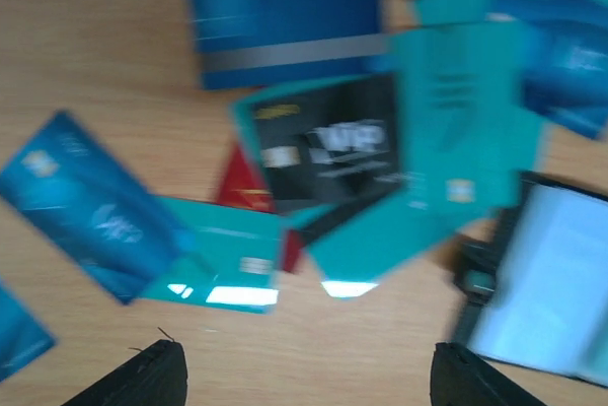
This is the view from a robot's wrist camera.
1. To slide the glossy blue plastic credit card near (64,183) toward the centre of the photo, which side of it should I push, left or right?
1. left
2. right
1
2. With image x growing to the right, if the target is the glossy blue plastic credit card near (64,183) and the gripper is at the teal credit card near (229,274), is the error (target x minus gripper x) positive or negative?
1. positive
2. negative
2
